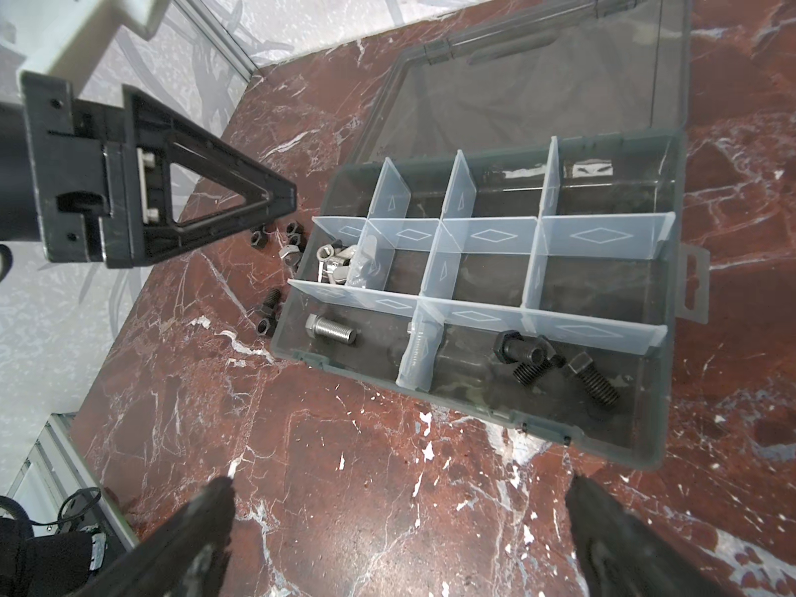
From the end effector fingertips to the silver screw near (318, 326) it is twenty-six centimetres.
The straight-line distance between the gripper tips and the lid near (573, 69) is thirty-eight centimetres.
